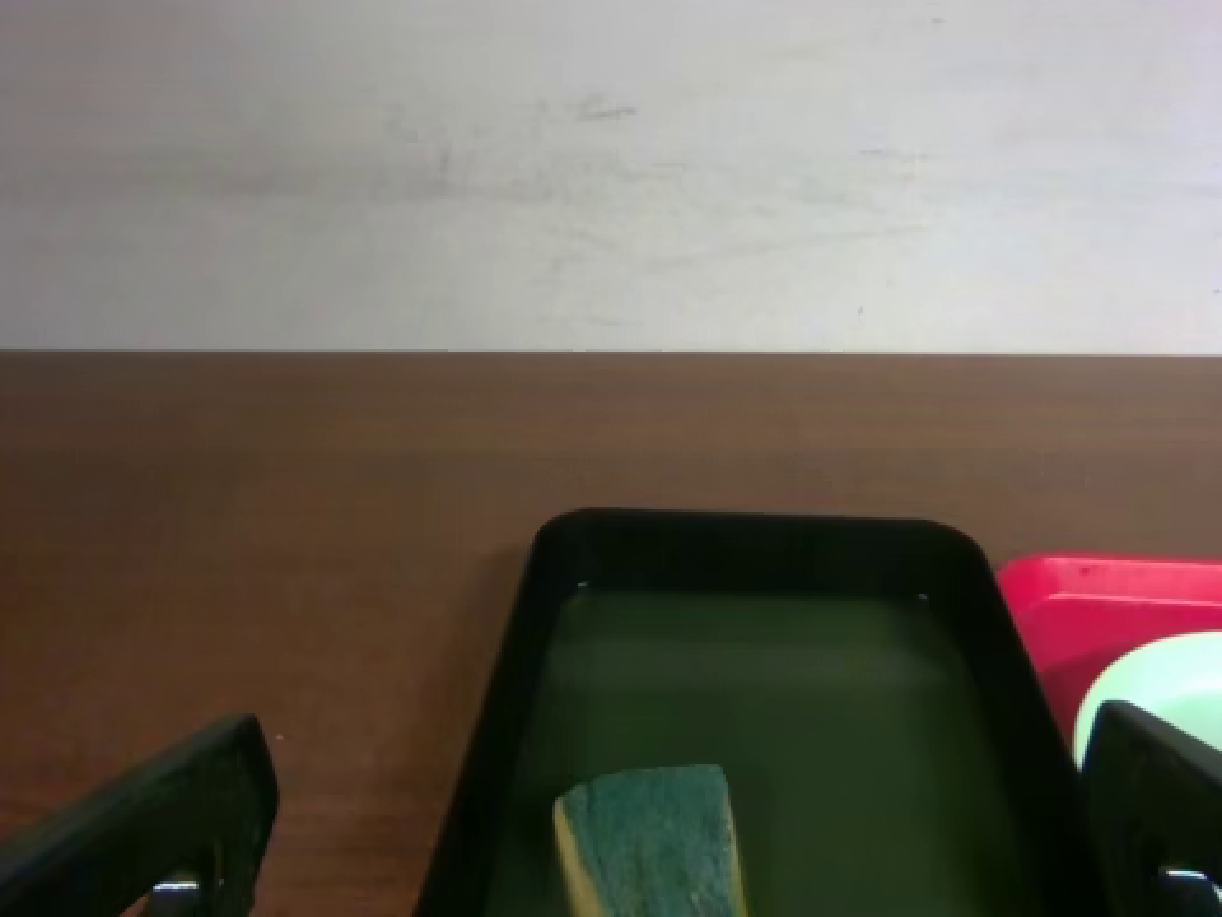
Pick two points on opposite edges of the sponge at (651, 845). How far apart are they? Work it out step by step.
Real size ≈ 5.1 cm
Endpoints: (558, 852), (733, 839)
Apparent size = √((733 − 558)² + (852 − 839)²) = 175 px
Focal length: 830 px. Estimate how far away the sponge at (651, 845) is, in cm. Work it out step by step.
Depth = focal length × real size / apparent size = 830 × 5.1 / 175 = 24.2 cm
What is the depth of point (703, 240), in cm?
59.1
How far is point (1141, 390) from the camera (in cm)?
57.9
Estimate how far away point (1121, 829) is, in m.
0.088
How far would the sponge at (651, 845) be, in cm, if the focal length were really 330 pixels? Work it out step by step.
Depth = focal length × real size / apparent size = 330 × 5.1 / 175 = 9.6 cm
